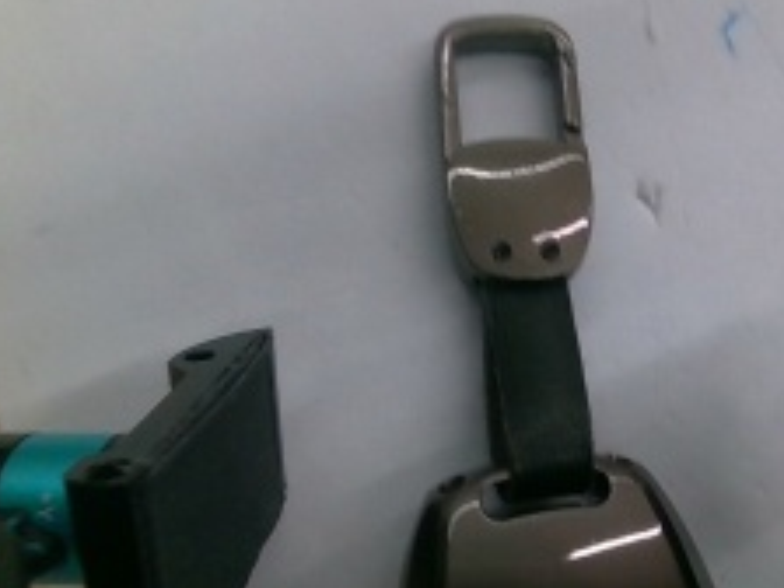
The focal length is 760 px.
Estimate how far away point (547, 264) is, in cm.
10.3
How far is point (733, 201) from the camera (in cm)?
11.8
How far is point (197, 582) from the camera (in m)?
0.07
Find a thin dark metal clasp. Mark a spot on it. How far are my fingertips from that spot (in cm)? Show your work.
Where the fingertips would meet: at (534, 390), depth ≈ 11.4 cm
Thin dark metal clasp: at (516, 176), depth ≈ 10.7 cm
Forward = object depth - fingertip depth = 10.7 - 11.4 = -0.7 cm
Right of the fingertips ≈ -0.3 cm
Down from the fingertips ≈ -3.0 cm
Distance = √(forward² + right² + down²) = √((-0.7)² + (-0.3)² + (-3.0)²) = 3.1 cm
